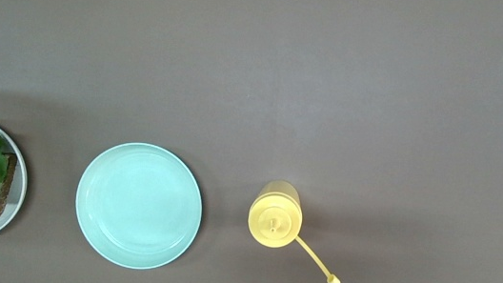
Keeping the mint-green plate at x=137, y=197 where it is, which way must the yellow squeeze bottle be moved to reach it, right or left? left
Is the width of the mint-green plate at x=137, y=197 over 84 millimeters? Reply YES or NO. YES
